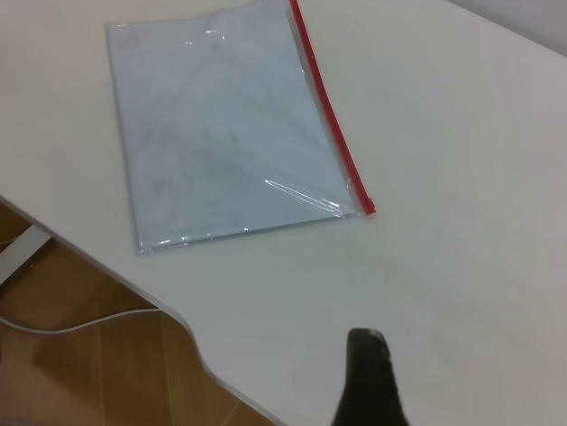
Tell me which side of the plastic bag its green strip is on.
The strip is red, not green, and it is on the right side of the bag.
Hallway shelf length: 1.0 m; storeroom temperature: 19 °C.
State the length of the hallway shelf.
The hallway shelf is 1.0 m long.
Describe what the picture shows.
A clear plastic bag with a red strip along one edge lies flat on a white table, with a brown wood-look floor and a pale cable visible below and a dark, blurry gripper part at the bottom edge.
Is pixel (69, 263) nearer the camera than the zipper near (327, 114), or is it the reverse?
zipper near (327, 114)
